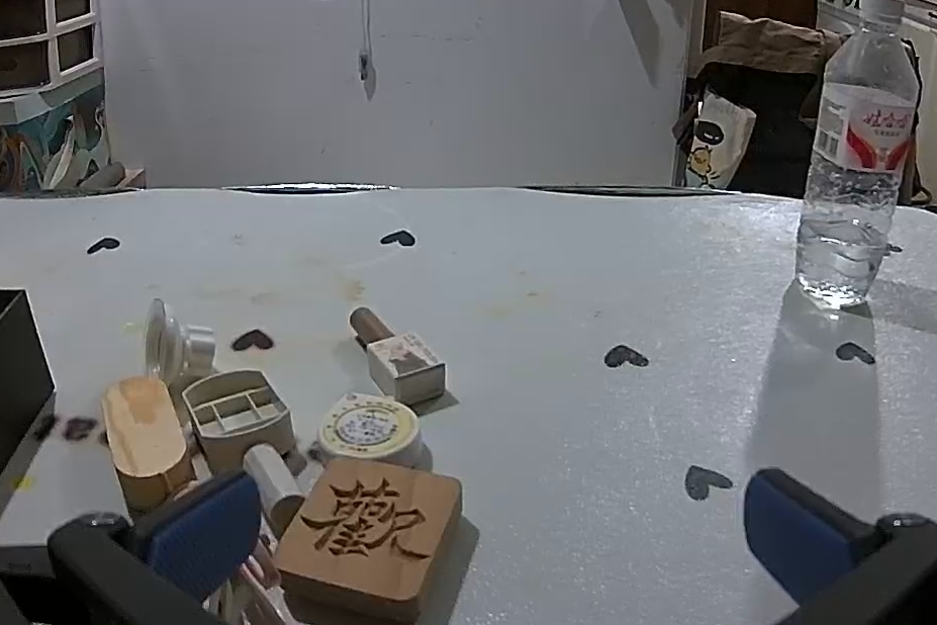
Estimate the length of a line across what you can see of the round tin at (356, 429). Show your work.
True size ~ 5.1 cm
Opposite edges: (318, 429), (419, 429)
Size in the image = 419 - 318 = 101 px
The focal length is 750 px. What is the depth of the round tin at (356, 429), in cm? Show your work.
Distance from the camera = focal length * true size / size in the image = 750 * 5.1 / 101 = 37.9 cm
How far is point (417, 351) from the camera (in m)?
0.421
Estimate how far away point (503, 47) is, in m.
1.303
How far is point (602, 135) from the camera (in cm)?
137.5
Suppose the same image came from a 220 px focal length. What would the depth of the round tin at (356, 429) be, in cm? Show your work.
Distance from the camera = focal length * true size / size in the image = 220 * 5.1 / 101 = 11.1 cm
